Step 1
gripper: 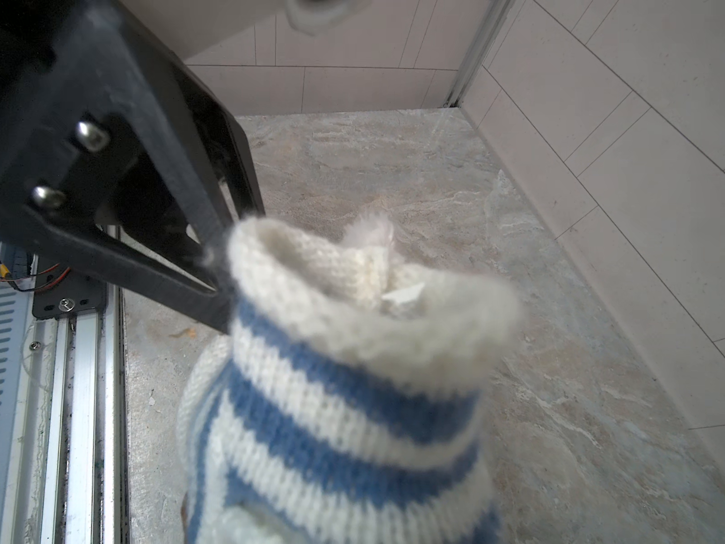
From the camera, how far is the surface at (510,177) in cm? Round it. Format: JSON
{"value_cm": 69}
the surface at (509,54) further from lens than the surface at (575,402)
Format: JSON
{"value": true}
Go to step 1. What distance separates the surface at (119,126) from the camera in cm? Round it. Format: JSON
{"value_cm": 8}
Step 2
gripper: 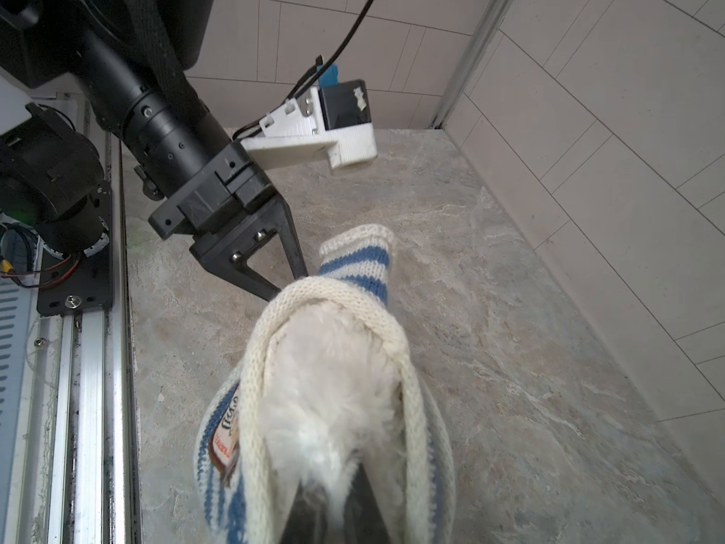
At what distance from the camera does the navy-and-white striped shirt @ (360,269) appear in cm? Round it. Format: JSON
{"value_cm": 14}
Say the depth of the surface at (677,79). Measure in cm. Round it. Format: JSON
{"value_cm": 50}
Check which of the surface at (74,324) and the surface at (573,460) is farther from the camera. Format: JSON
{"value": "surface at (573,460)"}
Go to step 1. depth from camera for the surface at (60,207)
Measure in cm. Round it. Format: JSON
{"value_cm": 8}
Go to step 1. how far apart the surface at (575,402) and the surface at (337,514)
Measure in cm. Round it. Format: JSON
{"value_cm": 51}
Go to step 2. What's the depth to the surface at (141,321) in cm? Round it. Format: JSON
{"value_cm": 34}
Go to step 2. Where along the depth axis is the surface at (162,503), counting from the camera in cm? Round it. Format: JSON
{"value_cm": 26}
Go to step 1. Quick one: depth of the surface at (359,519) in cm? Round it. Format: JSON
{"value_cm": 6}
